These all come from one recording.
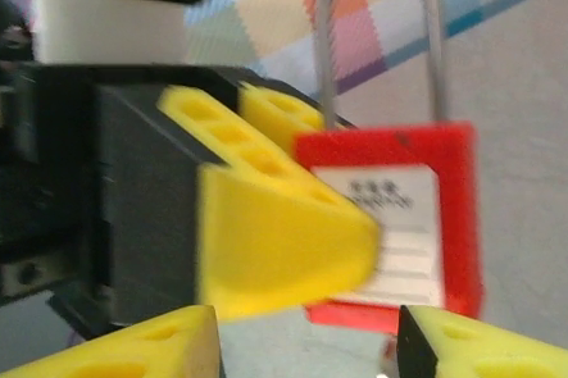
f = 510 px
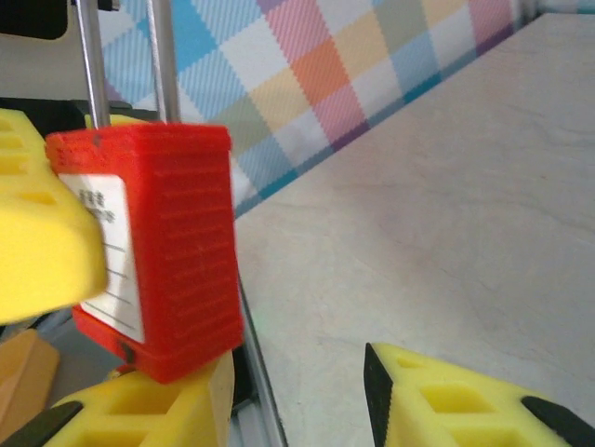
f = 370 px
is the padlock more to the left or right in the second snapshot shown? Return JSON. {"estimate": "left"}
